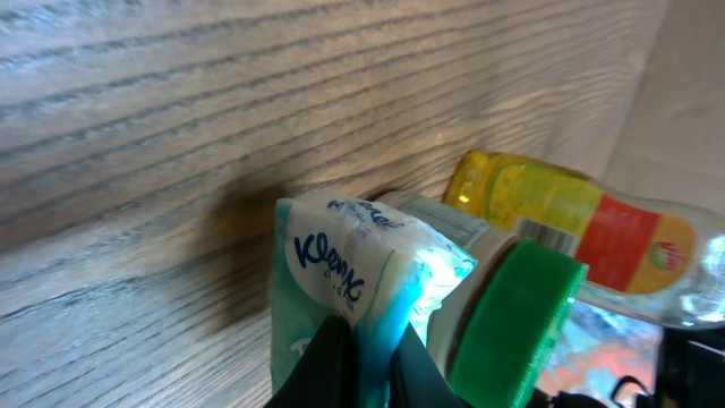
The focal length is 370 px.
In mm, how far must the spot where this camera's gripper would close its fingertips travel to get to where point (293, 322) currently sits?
20

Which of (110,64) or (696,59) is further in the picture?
(696,59)

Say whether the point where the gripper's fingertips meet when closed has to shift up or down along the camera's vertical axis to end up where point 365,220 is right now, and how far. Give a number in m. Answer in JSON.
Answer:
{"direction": "up", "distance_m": 0.030}

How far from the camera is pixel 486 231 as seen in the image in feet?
0.442

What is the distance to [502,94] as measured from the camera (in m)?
0.237

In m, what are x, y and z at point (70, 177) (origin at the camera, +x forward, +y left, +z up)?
(0.078, 0.063, 0.006)

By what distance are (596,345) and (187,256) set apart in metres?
1.226

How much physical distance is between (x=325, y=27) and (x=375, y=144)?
5.3 cm

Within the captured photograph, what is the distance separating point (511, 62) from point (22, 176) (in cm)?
24.1

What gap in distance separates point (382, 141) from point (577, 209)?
4.26 inches

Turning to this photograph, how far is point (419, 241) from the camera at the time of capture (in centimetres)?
8.6

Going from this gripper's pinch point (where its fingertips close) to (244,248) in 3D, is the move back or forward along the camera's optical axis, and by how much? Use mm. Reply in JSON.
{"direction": "forward", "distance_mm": 26}

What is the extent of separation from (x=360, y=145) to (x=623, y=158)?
0.861 m

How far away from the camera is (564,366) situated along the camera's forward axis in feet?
3.655

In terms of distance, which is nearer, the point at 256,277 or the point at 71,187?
the point at 71,187

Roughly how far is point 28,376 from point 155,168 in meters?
0.056

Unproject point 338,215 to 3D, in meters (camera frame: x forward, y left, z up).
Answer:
(0.094, 0.006, -0.003)

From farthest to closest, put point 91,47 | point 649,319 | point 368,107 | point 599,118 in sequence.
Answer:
point 599,118 > point 649,319 > point 368,107 > point 91,47

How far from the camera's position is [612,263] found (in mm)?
174

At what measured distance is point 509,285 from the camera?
0.117 metres

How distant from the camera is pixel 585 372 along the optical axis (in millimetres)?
1074

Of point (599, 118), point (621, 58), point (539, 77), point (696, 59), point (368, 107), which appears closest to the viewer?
point (368, 107)

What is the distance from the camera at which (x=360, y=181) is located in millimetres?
155

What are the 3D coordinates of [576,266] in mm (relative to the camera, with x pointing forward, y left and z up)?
(122, -71, -21)

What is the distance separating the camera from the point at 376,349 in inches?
3.02

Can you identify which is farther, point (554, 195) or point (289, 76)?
point (554, 195)

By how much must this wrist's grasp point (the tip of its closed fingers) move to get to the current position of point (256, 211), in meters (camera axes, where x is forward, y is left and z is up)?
(0.024, 0.034, 0.032)
